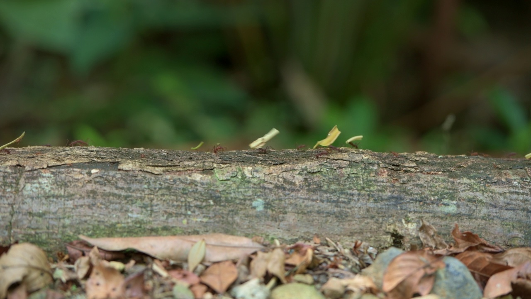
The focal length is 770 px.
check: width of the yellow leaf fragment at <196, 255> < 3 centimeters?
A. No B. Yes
B
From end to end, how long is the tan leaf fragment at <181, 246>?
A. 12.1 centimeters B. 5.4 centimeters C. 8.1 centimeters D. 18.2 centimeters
A
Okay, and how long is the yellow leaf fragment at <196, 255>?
2.3 centimeters
